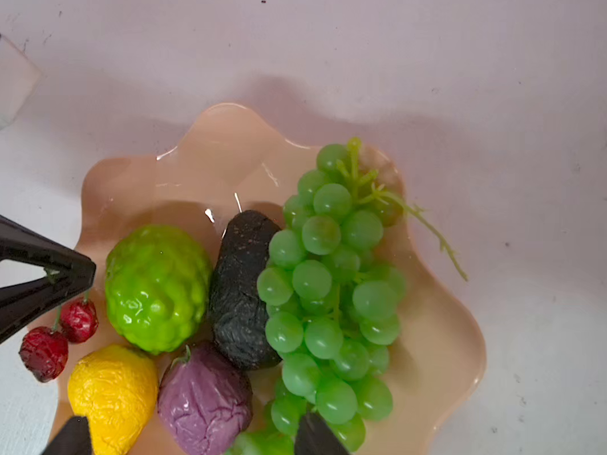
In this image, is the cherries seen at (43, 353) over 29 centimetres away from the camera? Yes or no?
No
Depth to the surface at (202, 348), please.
22.2 centimetres
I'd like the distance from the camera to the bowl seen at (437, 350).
21.9 centimetres
